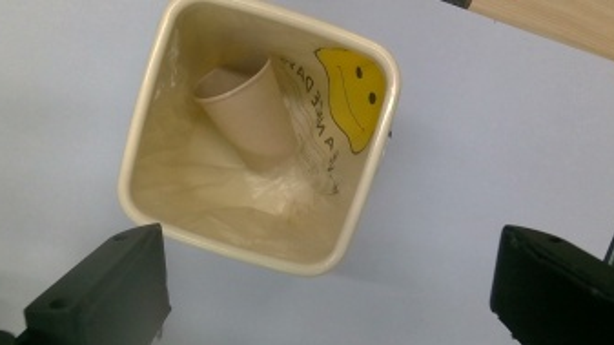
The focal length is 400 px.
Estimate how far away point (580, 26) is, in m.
0.395
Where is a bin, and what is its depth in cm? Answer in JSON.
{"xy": [188, 181], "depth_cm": 37.1}
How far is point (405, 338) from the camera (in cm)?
42.4
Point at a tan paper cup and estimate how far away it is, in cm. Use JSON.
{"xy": [248, 114], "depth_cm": 33.4}
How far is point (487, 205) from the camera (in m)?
0.406
